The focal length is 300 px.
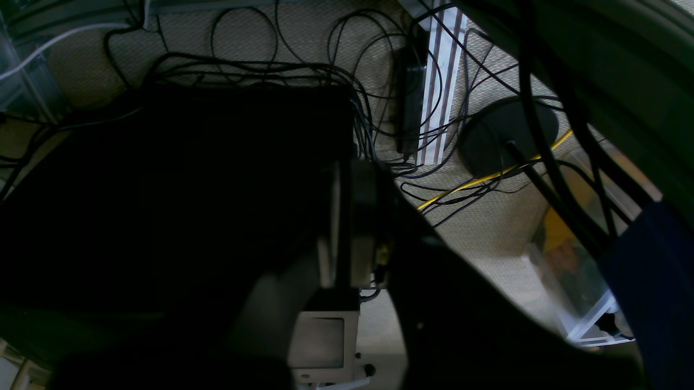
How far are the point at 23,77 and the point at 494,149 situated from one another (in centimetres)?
98.1

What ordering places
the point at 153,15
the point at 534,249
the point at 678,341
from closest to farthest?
the point at 678,341, the point at 153,15, the point at 534,249

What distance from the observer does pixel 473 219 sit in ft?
3.14

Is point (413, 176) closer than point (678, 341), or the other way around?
point (678, 341)

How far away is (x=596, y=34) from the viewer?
0.16m

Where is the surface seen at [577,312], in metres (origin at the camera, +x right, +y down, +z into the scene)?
(0.661, 0.339, 0.858)

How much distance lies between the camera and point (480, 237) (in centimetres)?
100.7

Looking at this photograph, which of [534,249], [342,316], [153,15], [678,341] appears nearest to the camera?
[678,341]

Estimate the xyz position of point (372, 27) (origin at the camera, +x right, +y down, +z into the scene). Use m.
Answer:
(0.036, -0.316, 0.543)

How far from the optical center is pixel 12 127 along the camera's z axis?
57.7cm

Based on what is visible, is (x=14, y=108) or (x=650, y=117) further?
(x=14, y=108)

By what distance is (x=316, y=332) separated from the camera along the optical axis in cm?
30.1

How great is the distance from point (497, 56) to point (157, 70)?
2.238 ft

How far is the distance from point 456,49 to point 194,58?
506 mm

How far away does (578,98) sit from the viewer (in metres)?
0.17

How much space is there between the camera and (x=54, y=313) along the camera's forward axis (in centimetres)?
26.5

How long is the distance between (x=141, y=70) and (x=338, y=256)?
71.3 centimetres

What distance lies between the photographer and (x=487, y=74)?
60.7 centimetres

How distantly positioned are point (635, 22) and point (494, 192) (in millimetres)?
812

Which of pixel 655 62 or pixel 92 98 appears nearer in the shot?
pixel 655 62

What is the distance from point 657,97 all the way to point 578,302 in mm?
967

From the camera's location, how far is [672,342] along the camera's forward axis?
0.11 m

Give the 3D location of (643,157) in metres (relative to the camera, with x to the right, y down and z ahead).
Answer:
(0.137, -0.019, 0.137)
